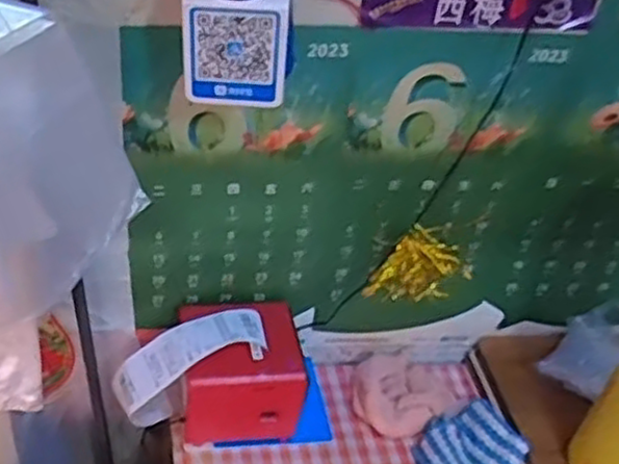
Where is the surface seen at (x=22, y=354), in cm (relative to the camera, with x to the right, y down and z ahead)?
(-24.2, 10.4, 61.8)

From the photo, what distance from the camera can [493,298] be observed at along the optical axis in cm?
94.6

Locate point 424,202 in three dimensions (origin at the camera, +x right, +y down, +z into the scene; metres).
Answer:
(0.121, -0.032, 0.839)

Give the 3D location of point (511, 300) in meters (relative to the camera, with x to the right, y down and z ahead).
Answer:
(0.236, 0.081, 0.952)

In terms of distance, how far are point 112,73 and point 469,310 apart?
20.50 inches

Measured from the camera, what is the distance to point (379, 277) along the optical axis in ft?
2.710

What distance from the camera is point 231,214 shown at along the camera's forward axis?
0.791m

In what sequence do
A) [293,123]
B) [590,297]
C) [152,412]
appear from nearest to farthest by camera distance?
[293,123] < [152,412] < [590,297]

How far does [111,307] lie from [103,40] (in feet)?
1.027

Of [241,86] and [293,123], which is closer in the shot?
[241,86]

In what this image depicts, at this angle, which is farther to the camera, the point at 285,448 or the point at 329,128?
the point at 285,448

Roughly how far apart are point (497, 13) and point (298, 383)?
1.324 feet

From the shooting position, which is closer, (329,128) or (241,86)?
(241,86)

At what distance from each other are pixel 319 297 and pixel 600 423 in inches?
12.10

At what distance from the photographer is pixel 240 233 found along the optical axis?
0.806 metres

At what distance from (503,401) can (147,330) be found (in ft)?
1.359

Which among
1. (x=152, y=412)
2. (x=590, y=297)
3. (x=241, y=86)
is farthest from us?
(x=590, y=297)

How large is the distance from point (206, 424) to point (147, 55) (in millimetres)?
386

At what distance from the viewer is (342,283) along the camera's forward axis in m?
0.884

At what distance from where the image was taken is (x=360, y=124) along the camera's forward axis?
0.762 metres

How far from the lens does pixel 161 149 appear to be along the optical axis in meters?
0.730

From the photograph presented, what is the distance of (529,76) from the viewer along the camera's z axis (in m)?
0.774

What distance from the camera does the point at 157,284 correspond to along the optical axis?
0.823 meters
